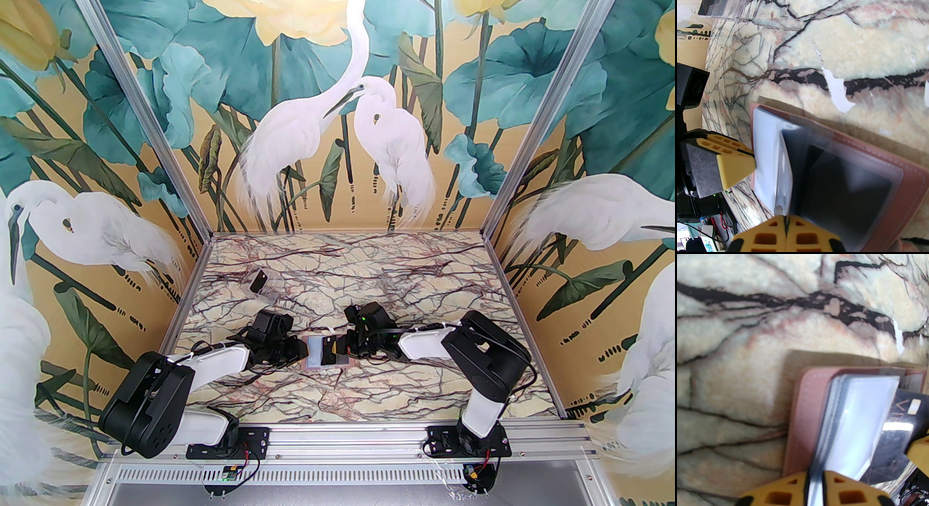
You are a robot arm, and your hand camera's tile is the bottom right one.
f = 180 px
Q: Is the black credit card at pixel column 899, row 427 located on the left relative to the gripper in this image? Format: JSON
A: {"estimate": false}
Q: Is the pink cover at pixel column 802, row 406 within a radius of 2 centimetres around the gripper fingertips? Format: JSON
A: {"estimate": false}
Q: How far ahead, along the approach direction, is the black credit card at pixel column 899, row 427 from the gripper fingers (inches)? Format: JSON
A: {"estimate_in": 1.0}
